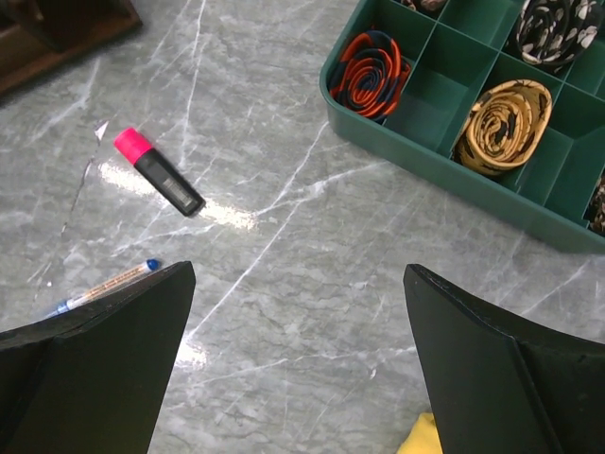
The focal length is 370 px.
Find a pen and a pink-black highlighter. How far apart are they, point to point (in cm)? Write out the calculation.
Pen: pixel (99, 287), depth ≈ 36.1 cm
Pink-black highlighter: pixel (159, 172), depth ≈ 36.1 cm
Gap in the image plane ≈ 12.6 cm
Depth gap = 36.1 - 36.1 = 0.0 cm
Straight-line distance = sqrt(gap in the image plane^2 + depth gap^2) = sqrt(12.6^2 + 0.0^2) = 12.6 cm
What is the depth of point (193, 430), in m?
0.347
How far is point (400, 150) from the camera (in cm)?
31.5
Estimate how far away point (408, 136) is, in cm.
37.6
